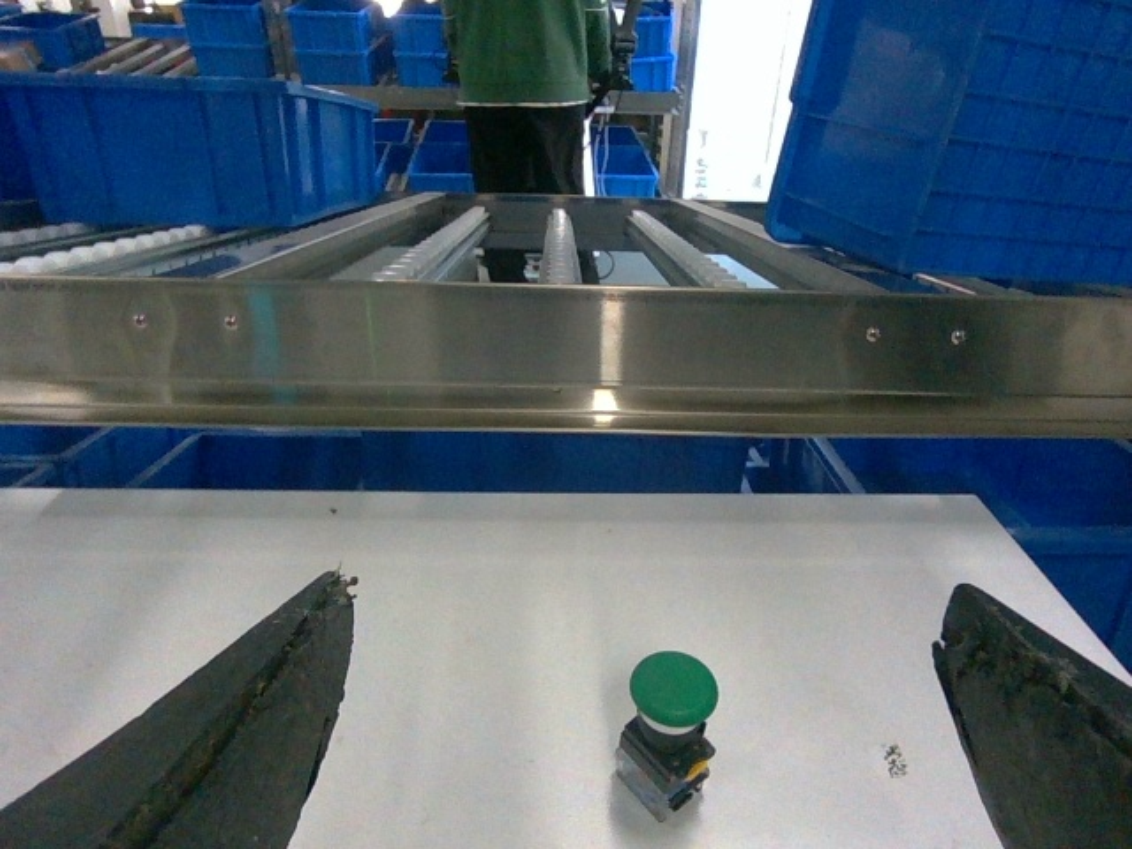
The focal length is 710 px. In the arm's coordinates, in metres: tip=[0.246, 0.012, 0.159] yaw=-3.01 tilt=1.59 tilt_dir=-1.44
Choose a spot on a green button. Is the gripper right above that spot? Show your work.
Green button: pixel (673, 713)
Where the gripper would land: below the image
Offset right in the image ≈ 0.034 m
Offset up in the image ≈ 0.131 m
Image right, in the arm's axes = (cos(yaw), sin(yaw)) = (cos(-3.01), sin(-3.01)) = (-0.991, -0.131)
Image up, in the arm's axes = (-sin(yaw), cos(yaw)) = (0.131, -0.991)
Move = offset right · image right + offset up · image up = 0.034 · (-0.991, -0.131) + 0.131 · (0.131, -0.991) = (-0.017, -0.134) m
Target = tip + move = (0.246, 0.012) + (-0.017, -0.134) = (0.229, -0.122) m
Distance to move = √((-0.017)² + (-0.134)²) = 0.135 m
Lined up (within 0.02 m)? 0.135 ≥ 0.02, so no
